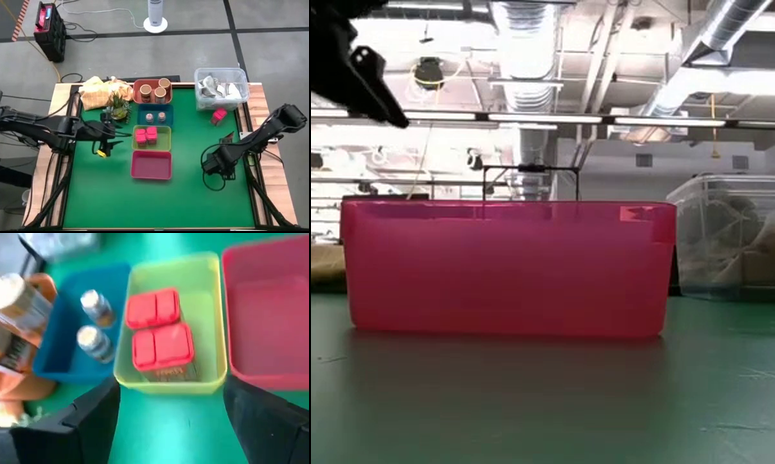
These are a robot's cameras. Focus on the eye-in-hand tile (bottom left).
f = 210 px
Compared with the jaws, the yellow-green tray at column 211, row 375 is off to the right.
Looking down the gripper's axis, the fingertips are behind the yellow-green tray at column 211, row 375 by 15.4 cm.
